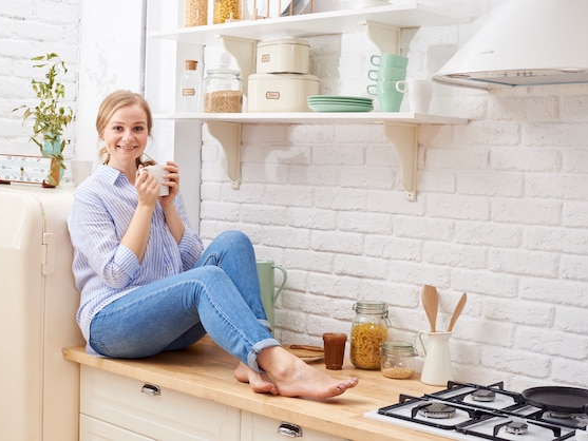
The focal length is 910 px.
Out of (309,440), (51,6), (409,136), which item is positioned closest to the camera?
(309,440)

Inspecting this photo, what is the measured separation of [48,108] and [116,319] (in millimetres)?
1083

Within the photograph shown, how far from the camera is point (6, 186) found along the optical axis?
350 centimetres

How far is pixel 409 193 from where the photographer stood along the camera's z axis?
3036 mm

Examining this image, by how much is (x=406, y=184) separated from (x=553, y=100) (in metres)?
0.56

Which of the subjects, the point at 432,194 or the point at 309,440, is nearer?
the point at 309,440

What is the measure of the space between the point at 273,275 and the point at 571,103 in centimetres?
127

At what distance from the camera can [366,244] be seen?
3187 millimetres

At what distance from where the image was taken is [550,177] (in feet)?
8.87

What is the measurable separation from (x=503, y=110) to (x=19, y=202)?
168 cm

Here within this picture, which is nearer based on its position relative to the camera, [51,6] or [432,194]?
[432,194]

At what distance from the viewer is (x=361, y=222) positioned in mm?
3200

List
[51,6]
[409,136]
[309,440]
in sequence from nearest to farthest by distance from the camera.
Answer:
[309,440], [409,136], [51,6]

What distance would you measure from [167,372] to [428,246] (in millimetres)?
950

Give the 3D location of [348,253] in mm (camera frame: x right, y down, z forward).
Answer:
(197, 119, 3247)

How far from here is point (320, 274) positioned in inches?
132

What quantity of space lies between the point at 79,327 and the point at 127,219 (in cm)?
48

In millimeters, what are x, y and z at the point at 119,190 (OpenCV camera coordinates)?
(-610, -105, 3163)

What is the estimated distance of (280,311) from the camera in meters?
3.49

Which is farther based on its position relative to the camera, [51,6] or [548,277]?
[51,6]

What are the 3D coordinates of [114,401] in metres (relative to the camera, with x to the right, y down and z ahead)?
(-0.62, 0.63, 3.14)

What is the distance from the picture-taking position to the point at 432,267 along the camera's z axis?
9.84 feet

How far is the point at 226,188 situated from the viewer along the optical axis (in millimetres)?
3657
